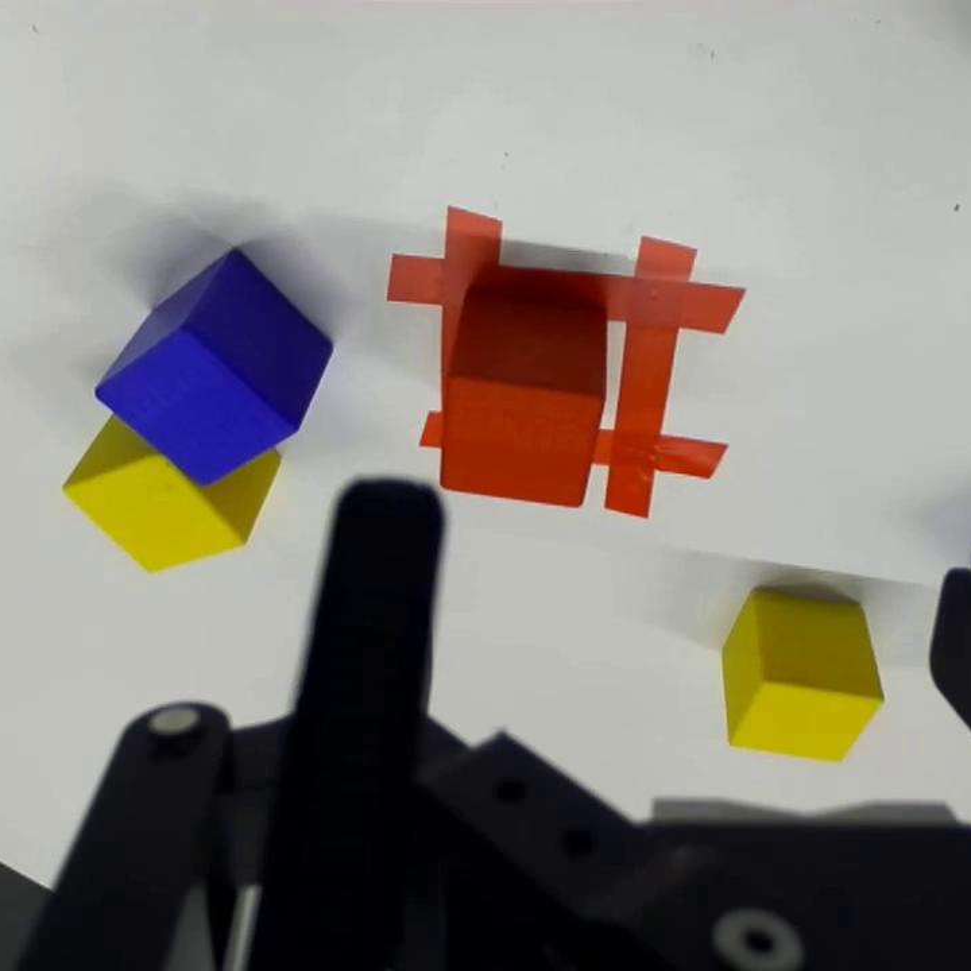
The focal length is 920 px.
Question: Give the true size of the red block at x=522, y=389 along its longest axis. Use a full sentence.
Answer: Tip to tip, the red block at x=522, y=389 measures about 77 millimeters.

